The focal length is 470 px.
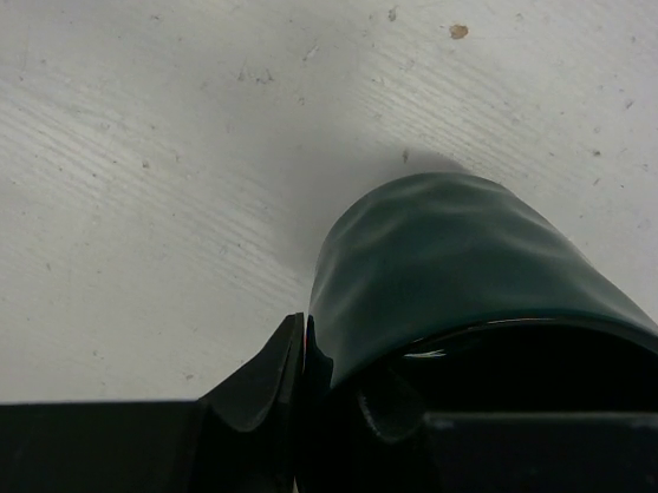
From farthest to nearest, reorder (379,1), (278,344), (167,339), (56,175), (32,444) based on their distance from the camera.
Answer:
(167,339)
(56,175)
(379,1)
(278,344)
(32,444)

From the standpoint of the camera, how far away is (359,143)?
0.170m

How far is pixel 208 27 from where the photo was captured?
15.5 cm

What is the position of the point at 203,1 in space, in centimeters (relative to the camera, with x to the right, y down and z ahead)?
(-4.2, -8.2, 15.2)

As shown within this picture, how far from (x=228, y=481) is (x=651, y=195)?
19.1cm

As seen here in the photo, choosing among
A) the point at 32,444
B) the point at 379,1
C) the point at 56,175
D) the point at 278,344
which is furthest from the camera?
the point at 56,175

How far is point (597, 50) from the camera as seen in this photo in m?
0.159

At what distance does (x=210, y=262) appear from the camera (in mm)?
188

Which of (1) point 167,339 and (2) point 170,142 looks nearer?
(2) point 170,142

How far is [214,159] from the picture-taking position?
17.2cm

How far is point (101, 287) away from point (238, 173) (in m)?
0.078

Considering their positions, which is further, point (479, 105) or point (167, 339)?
point (167, 339)

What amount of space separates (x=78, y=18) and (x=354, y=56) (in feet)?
0.311

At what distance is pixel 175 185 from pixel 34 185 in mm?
55

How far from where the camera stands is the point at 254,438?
53 mm

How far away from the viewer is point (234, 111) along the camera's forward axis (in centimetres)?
16.6

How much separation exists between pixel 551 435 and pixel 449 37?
15.3 centimetres

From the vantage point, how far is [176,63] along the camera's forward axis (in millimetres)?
159

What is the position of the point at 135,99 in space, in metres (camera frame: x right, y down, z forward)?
(-0.069, -0.053, 0.164)

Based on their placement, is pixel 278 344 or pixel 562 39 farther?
pixel 562 39

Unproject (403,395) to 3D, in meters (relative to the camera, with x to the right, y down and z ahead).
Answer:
(0.012, 0.024, 0.075)

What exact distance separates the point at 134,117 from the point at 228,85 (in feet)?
0.121

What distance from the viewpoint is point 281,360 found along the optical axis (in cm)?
9.5
